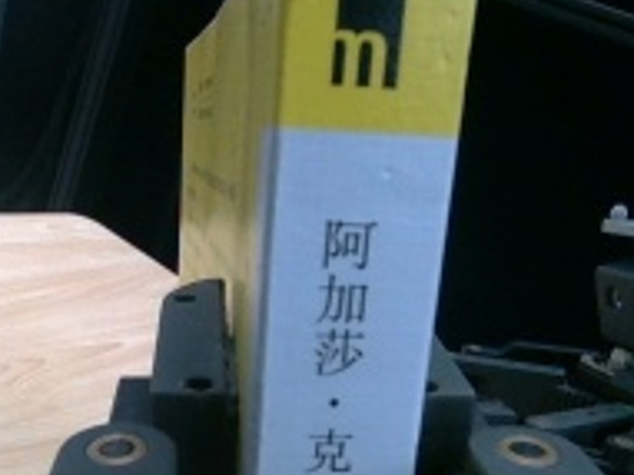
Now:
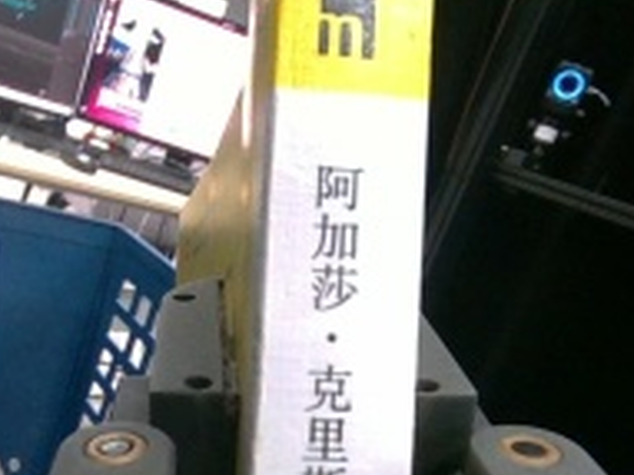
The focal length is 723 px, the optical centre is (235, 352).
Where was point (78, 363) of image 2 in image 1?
out of view
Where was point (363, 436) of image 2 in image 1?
moved
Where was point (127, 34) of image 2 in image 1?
out of view
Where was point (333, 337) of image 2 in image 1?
moved
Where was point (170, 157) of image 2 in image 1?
out of view
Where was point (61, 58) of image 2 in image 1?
out of view
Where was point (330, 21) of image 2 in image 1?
moved
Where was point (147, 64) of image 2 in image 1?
out of view
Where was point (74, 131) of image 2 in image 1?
out of view
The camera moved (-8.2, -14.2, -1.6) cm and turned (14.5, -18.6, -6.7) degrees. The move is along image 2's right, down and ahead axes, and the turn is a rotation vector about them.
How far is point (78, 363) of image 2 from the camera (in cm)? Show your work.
In image 1: out of view, so can't triangulate
Estimated depth ≈ 37.5 cm
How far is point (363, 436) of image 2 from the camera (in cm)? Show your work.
In image 1: it moved, so can't triangulate
Estimated depth ≈ 7.6 cm
